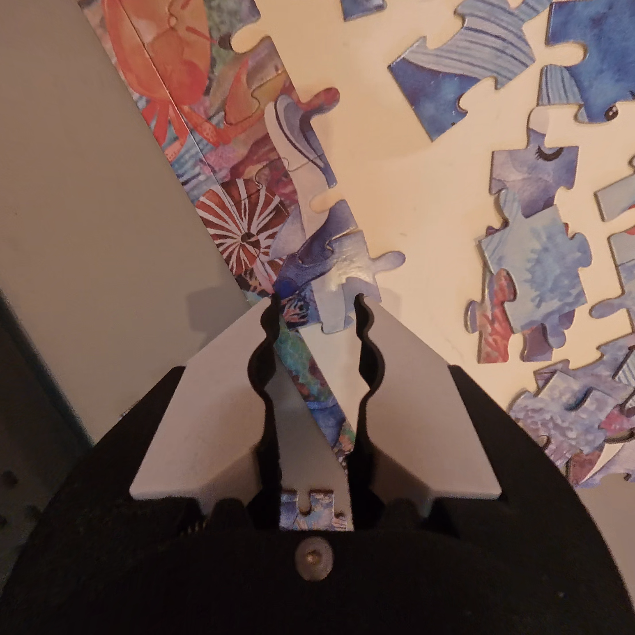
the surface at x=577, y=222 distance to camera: 147 mm
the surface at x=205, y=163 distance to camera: 148 mm
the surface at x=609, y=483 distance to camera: 174 mm
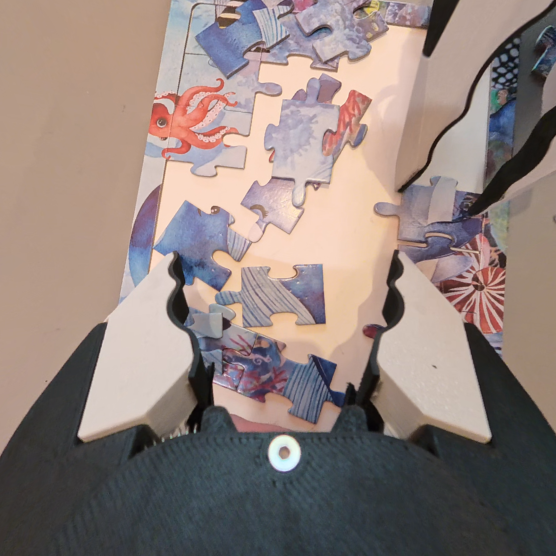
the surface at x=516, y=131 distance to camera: 149 mm
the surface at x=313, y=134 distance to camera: 153 mm
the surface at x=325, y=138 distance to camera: 153 mm
